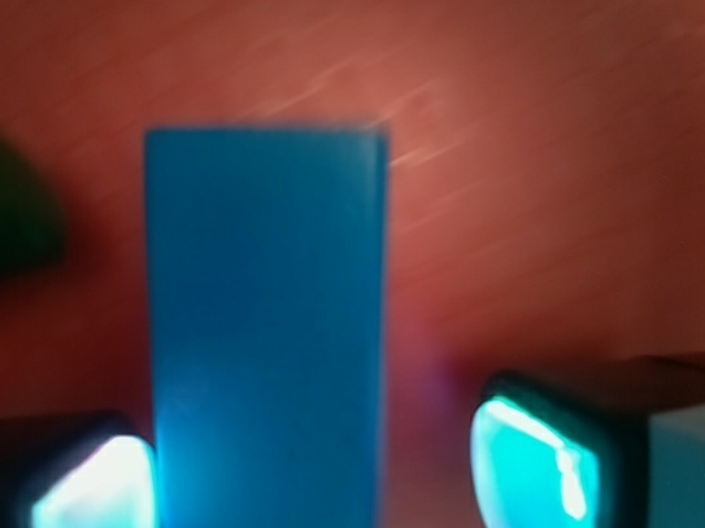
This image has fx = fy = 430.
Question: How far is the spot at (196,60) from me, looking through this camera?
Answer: about 9 cm

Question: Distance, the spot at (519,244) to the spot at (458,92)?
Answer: about 3 cm

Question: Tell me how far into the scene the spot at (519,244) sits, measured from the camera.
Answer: about 9 cm

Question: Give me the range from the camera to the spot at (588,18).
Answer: about 9 cm

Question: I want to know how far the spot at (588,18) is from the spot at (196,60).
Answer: about 8 cm

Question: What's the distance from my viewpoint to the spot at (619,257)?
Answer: about 10 cm

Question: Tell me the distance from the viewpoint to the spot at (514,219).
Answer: about 9 cm

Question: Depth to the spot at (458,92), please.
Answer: about 9 cm

